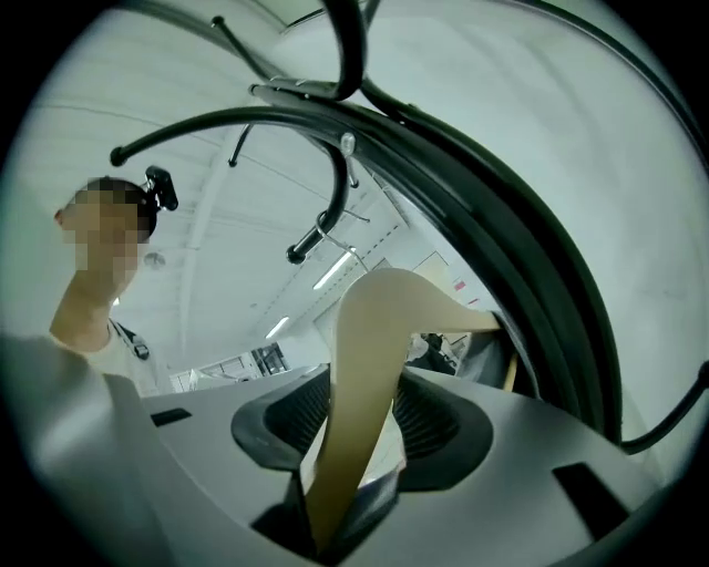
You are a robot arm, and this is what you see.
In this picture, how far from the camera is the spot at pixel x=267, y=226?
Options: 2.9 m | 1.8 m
1.8 m
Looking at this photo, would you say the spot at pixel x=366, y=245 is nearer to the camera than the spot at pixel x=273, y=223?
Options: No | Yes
No
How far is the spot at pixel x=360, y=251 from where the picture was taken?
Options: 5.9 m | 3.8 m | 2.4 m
3.8 m
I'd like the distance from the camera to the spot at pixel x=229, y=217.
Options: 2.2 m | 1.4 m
1.4 m
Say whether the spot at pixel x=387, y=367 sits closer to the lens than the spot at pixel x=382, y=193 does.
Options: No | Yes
Yes
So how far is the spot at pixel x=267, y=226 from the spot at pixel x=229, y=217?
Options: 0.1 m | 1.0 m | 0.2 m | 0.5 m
0.5 m
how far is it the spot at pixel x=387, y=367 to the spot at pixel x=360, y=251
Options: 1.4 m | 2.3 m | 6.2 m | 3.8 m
3.8 m
